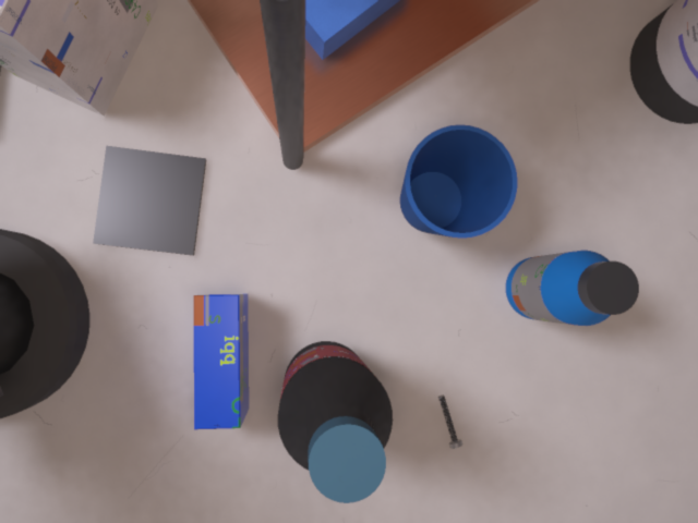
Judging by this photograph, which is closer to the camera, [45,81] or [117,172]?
[45,81]

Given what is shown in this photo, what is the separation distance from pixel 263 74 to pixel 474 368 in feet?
0.851

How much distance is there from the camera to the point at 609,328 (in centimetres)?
51.1

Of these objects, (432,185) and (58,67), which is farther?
(432,185)

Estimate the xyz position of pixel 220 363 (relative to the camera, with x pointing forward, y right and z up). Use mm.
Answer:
(420, -78, -62)

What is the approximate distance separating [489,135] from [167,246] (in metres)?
0.233

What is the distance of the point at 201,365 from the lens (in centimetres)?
41.9

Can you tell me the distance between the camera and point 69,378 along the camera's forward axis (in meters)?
0.483

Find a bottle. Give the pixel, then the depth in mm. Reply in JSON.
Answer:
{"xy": [335, 421], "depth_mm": 275}

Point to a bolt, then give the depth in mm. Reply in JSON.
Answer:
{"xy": [449, 424], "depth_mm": 493}

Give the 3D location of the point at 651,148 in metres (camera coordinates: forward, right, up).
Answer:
(0.519, 0.228, 0.085)

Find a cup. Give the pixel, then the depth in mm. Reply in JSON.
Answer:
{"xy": [458, 183], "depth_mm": 499}

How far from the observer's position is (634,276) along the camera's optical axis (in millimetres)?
384

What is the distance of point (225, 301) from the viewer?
0.422 meters

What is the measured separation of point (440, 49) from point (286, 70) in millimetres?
250

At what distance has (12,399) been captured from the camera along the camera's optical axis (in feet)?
1.464

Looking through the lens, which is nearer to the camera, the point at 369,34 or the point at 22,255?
the point at 22,255

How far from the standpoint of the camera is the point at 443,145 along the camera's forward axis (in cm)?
44.2

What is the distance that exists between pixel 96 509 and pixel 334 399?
25.8 centimetres

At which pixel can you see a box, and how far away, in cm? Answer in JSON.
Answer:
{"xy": [220, 361], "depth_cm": 42.0}

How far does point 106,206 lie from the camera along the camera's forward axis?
48.4 centimetres
